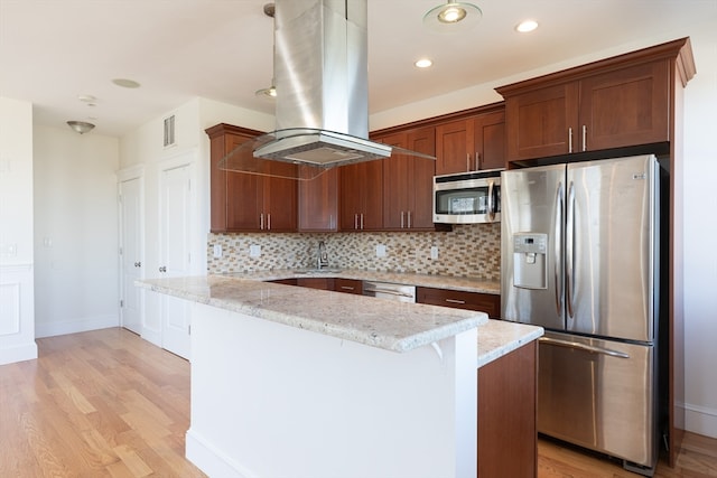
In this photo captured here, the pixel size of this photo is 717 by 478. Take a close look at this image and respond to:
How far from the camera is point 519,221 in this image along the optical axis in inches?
107

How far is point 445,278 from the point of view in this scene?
151 inches

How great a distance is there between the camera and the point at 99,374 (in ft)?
12.7

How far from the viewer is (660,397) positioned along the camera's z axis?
2574 millimetres

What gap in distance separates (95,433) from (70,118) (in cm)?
381

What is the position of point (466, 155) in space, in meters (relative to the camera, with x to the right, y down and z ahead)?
(0.92, -0.72, 3.51)

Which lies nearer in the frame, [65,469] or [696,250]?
[65,469]

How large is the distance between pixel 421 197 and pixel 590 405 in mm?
2119

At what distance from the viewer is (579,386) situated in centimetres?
251

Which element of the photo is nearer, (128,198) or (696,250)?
(696,250)

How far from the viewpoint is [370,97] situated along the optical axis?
4191 mm

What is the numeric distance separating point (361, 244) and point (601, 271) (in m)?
2.81

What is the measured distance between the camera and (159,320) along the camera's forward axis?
189 inches

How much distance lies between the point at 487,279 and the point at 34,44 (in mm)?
3976

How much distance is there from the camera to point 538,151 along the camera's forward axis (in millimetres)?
2789

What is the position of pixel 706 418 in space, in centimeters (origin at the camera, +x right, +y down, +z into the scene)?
(231, 119, 273)

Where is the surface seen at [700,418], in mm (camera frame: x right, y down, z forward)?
(2291, 1200, 2750)

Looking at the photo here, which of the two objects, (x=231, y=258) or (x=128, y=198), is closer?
(x=231, y=258)

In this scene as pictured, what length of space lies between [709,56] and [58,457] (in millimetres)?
4826

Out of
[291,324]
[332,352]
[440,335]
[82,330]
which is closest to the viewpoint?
[440,335]

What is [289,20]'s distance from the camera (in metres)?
1.96

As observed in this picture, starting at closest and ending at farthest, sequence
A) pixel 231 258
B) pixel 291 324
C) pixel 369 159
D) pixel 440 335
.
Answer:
1. pixel 440 335
2. pixel 291 324
3. pixel 369 159
4. pixel 231 258

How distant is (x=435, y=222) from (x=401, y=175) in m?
0.63
